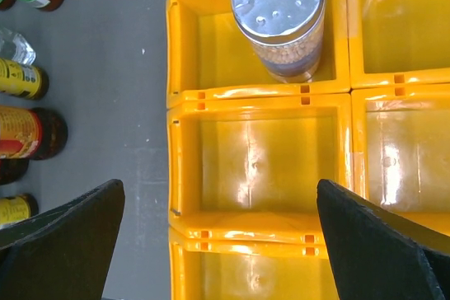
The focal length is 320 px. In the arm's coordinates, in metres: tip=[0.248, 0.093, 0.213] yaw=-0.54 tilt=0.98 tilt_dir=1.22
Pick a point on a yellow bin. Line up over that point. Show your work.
Yellow bin: at (249, 159)
Spot straight below the gripper: (272, 176)
Error right in the picture ~ -0.025 m
Error up in the picture ~ 0.018 m
Picture right, in the arm's axes = (cos(yaw), sin(yaw)) = (cos(-0.54), sin(-0.54)) = (0.858, -0.514)
Picture up, in the arm's axes = (-sin(yaw), cos(yaw)) = (0.514, 0.858)
Move = error right * picture right + error up * picture up = -0.025 * (0.858, -0.514) + 0.018 * (0.514, 0.858) = (-0.012, 0.028) m
New position = tip + move = (0.248, 0.093) + (-0.012, 0.028) = (0.236, 0.121) m
Length of the move = sqrt((-0.012)**2 + 0.028**2) = 0.030 m
Lined up before moving (within 0.02 m)? 0.030 >= 0.02, so no
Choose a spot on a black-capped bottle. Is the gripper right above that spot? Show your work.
Black-capped bottle: at (0, 131)
Spot straight below the gripper: (272, 176)
Error right in the picture ~ -0.259 m
Error up in the picture ~ 0.042 m
Picture right, in the arm's axes = (cos(yaw), sin(yaw)) = (cos(-0.54), sin(-0.54)) = (0.858, -0.514)
Picture up, in the arm's axes = (-sin(yaw), cos(yaw)) = (0.514, 0.858)
Move = error right * picture right + error up * picture up = -0.259 * (0.858, -0.514) + 0.042 * (0.514, 0.858) = (-0.201, 0.169) m
New position = tip + move = (0.248, 0.093) + (-0.201, 0.169) = (0.047, 0.262) m
Length of the move = sqrt((-0.201)**2 + 0.169**2) = 0.263 m
Lined up (within 0.02 m)? 0.263 >= 0.02, so no
